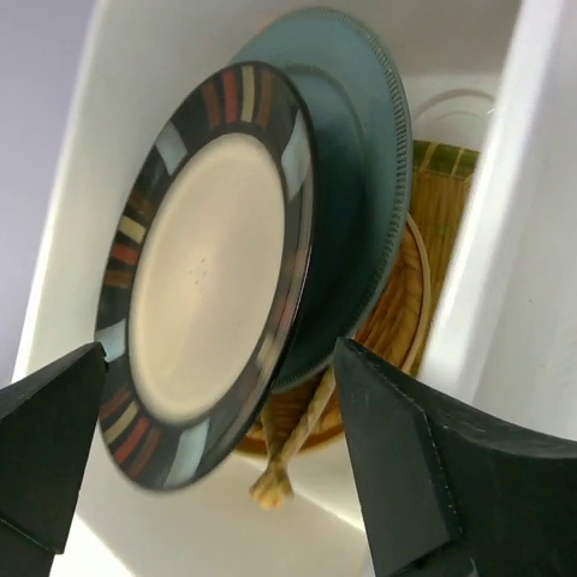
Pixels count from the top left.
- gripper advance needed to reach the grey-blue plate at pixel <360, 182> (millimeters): 92
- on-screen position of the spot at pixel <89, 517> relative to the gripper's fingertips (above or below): below
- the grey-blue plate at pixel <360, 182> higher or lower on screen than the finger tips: higher
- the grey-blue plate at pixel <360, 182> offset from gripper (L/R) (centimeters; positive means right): 6.1
